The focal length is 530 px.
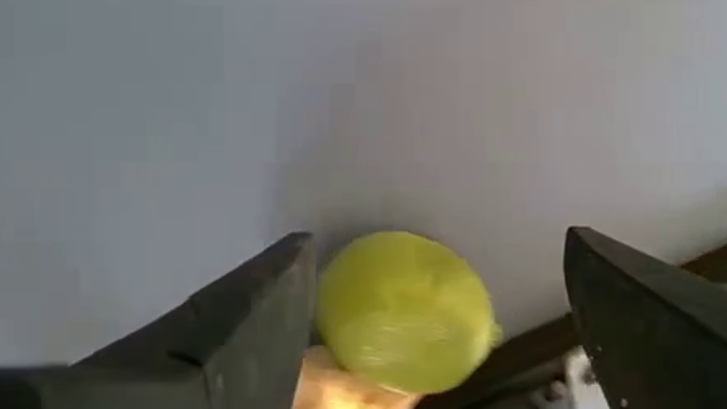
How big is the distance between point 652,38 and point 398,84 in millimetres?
97

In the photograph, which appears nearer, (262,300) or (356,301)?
(262,300)

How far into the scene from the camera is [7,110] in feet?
0.504

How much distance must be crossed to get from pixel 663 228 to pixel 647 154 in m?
0.037

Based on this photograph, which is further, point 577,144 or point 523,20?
point 577,144

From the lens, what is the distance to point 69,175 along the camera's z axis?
0.164m

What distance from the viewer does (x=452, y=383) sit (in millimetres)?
176

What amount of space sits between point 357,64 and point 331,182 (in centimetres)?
4.1

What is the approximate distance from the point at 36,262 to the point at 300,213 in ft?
0.275

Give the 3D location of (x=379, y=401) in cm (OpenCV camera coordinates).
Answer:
(0.5, 6.6, 18.2)

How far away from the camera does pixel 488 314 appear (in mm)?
175

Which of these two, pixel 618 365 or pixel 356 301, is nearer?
pixel 618 365

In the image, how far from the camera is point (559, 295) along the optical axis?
0.725ft

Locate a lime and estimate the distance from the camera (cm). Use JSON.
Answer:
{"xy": [403, 311], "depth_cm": 16.7}

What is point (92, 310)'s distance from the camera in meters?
0.181

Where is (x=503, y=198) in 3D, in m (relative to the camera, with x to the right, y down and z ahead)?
(0.053, -0.002, 0.198)

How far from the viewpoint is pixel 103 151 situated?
0.536 feet

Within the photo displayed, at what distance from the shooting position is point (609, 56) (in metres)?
0.185
